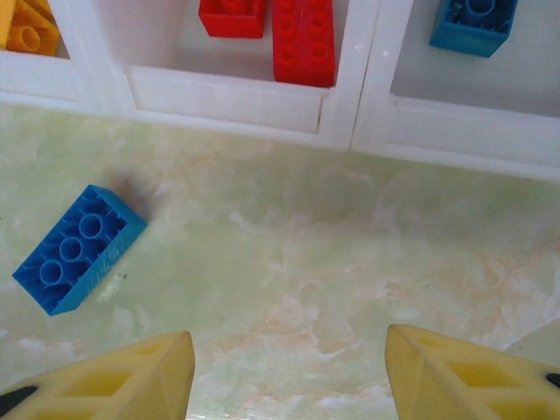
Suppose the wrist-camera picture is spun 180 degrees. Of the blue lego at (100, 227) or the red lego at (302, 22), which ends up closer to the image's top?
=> The blue lego.
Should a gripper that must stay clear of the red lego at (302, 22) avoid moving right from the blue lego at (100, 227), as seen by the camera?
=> Yes.
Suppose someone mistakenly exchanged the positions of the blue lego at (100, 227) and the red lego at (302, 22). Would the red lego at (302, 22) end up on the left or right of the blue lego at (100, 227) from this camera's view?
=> Left.
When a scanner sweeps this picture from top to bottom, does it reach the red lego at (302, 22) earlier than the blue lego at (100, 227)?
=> Yes.
